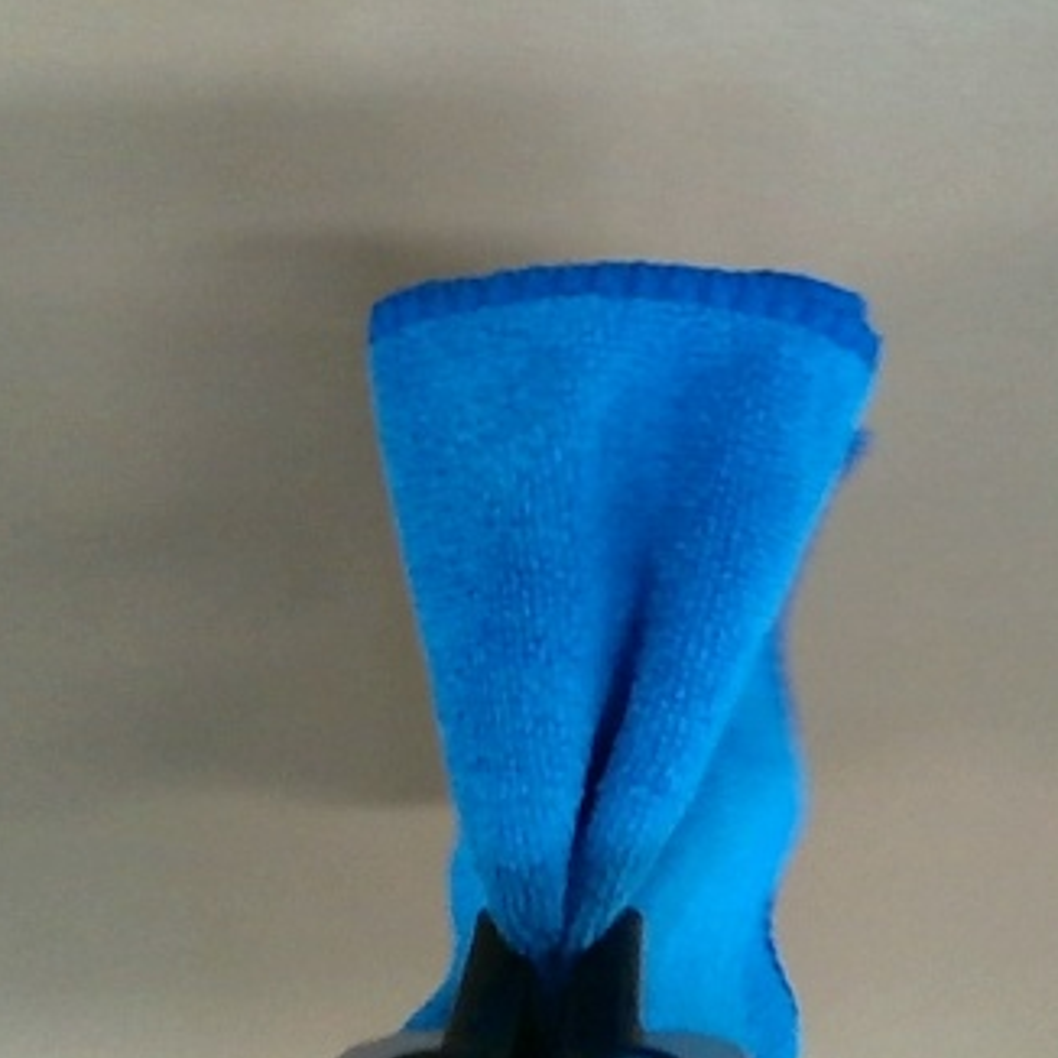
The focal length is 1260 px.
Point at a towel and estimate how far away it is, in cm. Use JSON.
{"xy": [615, 439], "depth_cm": 15.1}
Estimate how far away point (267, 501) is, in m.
0.324
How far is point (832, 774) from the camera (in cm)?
36.0
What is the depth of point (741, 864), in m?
0.161
